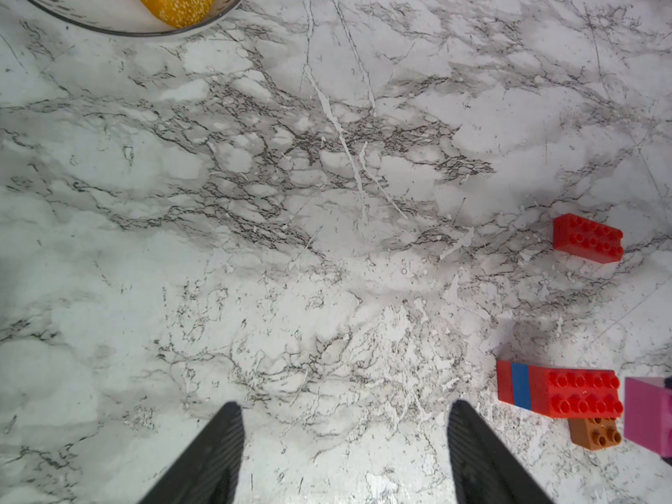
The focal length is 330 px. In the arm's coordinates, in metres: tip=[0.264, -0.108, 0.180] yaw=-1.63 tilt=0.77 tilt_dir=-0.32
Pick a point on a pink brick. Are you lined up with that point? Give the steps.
Pink brick: at (661, 413)
Going straight down, the gripper lands at: (286, 359)
Offset right in the picture: about 0.169 m
Offset up in the picture: about -0.015 m
Picture right, in the arm's axes = (cos(yaw), sin(yaw)) = (cos(-1.63), sin(-1.63)) = (-0.059, -0.998)
Picture up, in the arm's axes = (-sin(yaw), cos(yaw)) = (0.998, -0.059)
Move = offset right * picture right + offset up * picture up = 0.169 * (-0.059, -0.998) + (-0.015) * (0.998, -0.059) = (-0.025, -0.168) m
Target = tip + move = (0.264, -0.108) + (-0.025, -0.168) = (0.239, -0.276) m
Length of the move = sqrt((-0.025)^2 + (-0.168)^2) = 0.170 m
Lined up (within 0.02 m)? 0.170 >= 0.02, so no
